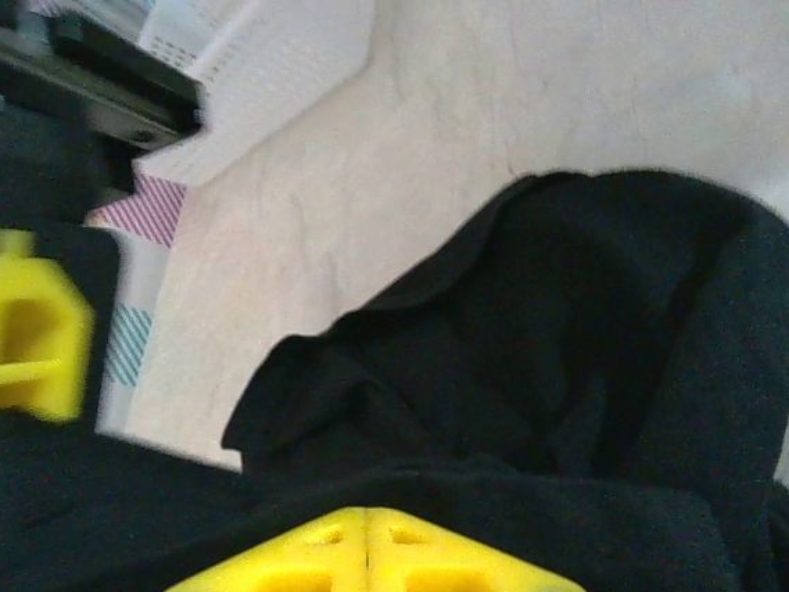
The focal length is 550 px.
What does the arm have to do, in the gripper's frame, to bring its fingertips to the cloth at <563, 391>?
Right by 70 millimeters, down by 31 millimeters, forward by 96 millimeters.
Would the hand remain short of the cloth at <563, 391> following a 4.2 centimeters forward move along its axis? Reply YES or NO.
YES.
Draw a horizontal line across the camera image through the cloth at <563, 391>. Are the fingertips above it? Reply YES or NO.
NO.
